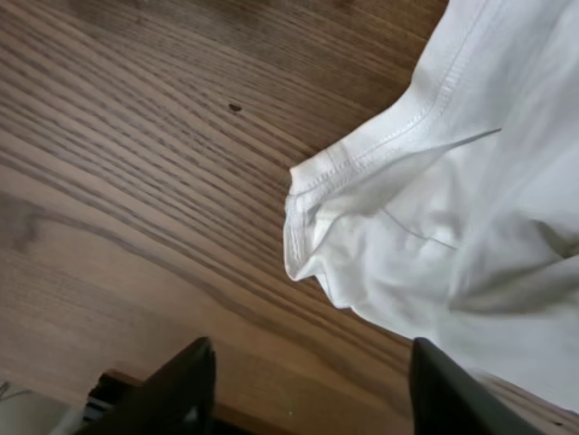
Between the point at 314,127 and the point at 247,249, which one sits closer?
the point at 314,127

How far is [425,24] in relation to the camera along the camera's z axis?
15.9cm

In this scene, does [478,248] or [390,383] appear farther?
[390,383]

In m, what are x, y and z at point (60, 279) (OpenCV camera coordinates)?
(-0.149, 0.041, 0.265)

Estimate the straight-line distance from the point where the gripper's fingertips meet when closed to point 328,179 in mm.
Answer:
113

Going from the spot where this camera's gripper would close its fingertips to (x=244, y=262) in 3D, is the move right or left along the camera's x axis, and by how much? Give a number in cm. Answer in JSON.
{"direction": "left", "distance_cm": 3.2}

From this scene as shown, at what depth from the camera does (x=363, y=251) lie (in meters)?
0.183

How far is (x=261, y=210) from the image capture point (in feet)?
0.704

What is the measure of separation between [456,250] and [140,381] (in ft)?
0.816

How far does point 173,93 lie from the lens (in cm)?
19.3

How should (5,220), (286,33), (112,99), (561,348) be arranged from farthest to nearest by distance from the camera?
(5,220) > (561,348) > (112,99) > (286,33)

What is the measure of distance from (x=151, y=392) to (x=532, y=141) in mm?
183

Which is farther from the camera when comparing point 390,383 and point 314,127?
point 390,383

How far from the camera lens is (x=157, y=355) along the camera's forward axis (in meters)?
0.285

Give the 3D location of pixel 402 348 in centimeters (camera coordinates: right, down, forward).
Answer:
(7.2, 8.3, 24.4)

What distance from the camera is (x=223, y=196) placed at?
0.704 feet

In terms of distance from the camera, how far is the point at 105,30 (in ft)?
0.606

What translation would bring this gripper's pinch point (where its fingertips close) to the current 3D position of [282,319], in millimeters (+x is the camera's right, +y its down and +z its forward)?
(-9, 31, 154)

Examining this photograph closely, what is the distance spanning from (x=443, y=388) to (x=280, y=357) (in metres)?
0.212

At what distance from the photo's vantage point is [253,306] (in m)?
0.248

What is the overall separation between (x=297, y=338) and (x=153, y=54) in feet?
0.598

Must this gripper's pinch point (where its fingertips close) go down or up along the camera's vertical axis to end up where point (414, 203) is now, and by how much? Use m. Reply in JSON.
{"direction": "up", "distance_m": 0.041}

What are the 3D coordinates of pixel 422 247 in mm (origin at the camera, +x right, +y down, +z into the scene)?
(72, 16, 207)

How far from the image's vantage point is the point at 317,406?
0.283 m

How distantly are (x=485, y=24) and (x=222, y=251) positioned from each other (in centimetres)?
17.3

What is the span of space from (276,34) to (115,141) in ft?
0.336

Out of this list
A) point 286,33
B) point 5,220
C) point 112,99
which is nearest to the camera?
point 286,33
